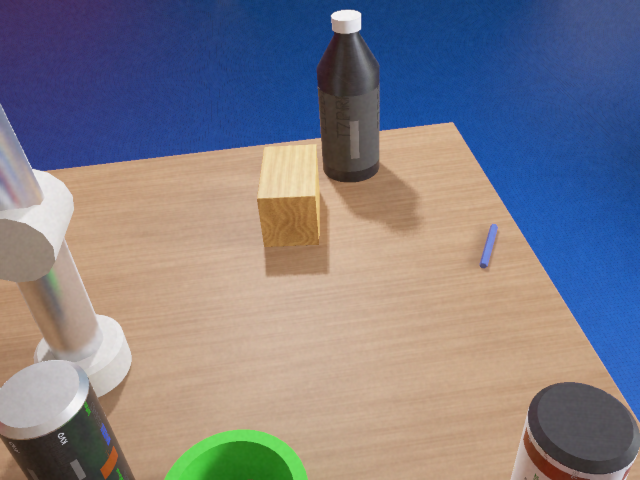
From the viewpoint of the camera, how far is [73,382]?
34.9 centimetres

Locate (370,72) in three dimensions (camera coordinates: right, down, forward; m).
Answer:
(0.052, -0.174, 0.649)

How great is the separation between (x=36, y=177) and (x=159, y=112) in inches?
75.05

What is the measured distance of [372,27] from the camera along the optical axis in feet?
9.066

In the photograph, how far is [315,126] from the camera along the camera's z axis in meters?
2.104

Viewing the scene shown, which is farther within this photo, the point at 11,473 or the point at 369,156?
the point at 369,156

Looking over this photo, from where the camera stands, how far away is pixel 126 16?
10.065 feet

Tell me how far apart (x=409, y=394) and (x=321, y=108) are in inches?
13.23

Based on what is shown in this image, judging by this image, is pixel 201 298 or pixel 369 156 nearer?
pixel 201 298

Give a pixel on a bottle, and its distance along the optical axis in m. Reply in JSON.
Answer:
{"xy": [349, 103], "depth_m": 0.660}

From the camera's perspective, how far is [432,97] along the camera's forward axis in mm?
2216

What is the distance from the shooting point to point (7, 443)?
13.17 inches

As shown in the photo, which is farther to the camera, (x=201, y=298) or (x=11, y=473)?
(x=201, y=298)

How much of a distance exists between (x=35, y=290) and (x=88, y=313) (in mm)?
51

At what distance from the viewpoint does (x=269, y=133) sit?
2086mm

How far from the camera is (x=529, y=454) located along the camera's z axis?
1.048 ft

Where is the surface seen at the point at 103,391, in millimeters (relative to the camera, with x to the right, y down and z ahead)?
(-174, 121, 501)

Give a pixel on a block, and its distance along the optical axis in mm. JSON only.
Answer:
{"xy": [289, 196], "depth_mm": 602}

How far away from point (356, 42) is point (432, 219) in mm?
199
